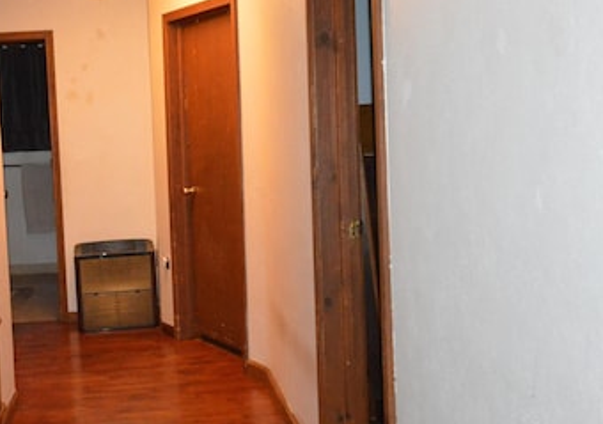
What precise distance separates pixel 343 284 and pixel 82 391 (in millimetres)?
1967

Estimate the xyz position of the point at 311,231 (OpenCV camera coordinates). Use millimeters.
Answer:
(33, 70, 3200)

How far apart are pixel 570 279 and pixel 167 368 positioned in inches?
149

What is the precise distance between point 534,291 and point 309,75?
1.79 m

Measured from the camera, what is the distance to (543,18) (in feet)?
4.22

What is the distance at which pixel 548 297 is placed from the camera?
133 cm

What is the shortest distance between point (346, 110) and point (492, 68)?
1.52m

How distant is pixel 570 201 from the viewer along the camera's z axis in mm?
1240

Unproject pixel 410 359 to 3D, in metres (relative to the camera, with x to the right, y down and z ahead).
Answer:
(0.25, 0.35, 2.11)

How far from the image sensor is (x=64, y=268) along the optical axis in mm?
6013

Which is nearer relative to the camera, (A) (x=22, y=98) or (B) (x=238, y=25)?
(B) (x=238, y=25)

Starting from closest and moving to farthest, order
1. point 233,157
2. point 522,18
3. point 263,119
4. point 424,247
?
point 522,18 → point 424,247 → point 263,119 → point 233,157

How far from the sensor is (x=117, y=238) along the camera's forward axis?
602cm

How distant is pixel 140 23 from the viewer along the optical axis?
5.90 metres

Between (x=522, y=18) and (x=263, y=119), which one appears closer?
(x=522, y=18)

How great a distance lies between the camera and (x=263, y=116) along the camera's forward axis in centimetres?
412

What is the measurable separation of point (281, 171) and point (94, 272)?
237 cm

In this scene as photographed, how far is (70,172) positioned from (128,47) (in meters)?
0.96

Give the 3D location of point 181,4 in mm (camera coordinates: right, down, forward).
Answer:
(-712, -1238, 5134)

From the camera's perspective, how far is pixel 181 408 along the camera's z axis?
4077mm

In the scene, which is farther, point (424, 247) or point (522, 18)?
point (424, 247)

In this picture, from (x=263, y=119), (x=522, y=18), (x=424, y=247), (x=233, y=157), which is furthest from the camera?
(x=233, y=157)

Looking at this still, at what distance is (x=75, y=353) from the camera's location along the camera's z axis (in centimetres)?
515
